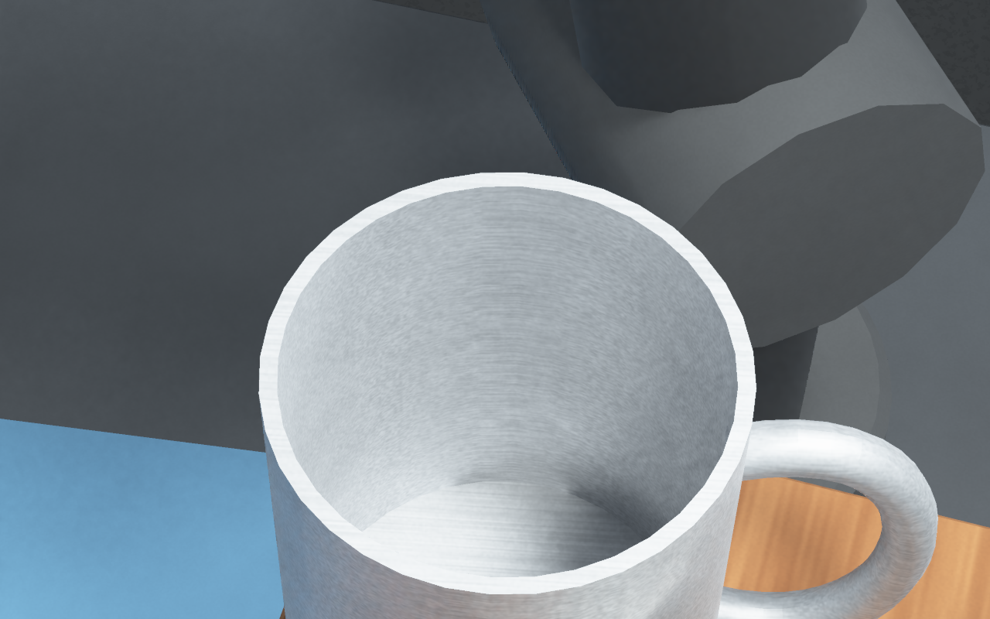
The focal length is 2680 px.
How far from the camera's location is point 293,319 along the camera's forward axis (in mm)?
452

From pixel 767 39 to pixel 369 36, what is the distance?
314 mm

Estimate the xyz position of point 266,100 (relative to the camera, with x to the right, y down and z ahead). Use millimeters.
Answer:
(-74, -68, 868)

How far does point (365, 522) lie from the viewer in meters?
0.541

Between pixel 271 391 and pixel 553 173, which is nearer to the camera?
pixel 271 391

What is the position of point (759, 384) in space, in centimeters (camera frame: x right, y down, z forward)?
(7.1, 2.0, 71.8)

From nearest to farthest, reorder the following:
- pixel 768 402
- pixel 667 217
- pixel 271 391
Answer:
pixel 271 391 → pixel 667 217 → pixel 768 402

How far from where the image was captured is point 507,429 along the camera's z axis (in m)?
0.532

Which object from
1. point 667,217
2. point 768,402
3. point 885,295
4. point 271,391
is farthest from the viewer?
point 885,295

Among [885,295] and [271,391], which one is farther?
[885,295]

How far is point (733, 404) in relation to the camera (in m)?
0.449

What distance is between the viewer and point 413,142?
2.817 feet

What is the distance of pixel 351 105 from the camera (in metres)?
0.867

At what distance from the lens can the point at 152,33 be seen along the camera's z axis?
0.882 meters

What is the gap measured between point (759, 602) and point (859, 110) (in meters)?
0.139

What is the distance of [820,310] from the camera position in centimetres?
66.6

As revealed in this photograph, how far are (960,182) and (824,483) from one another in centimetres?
13.4

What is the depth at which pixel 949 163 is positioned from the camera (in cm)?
63.4

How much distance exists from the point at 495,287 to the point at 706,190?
12.3cm

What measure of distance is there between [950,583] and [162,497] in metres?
0.307

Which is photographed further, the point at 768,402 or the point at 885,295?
the point at 885,295

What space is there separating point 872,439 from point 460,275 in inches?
3.20

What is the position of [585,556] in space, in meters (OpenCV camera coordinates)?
(0.018, 0.050, 0.540)
